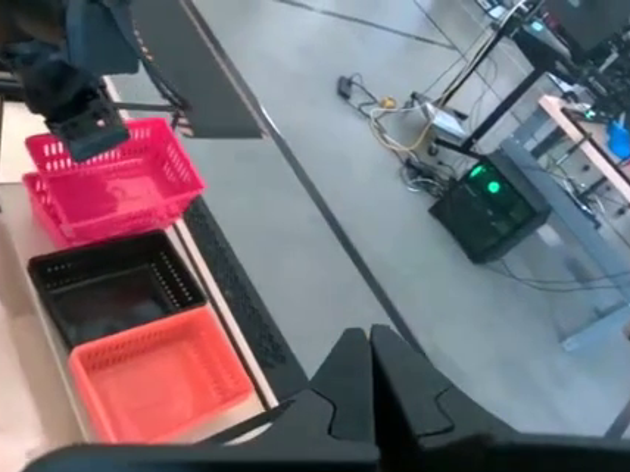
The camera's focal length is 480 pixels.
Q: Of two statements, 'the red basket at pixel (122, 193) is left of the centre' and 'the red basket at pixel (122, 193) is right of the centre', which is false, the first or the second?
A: the second
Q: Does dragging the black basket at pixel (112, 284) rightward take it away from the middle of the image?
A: no
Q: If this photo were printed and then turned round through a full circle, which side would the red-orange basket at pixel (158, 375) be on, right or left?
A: left
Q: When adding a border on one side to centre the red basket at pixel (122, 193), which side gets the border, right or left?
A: left
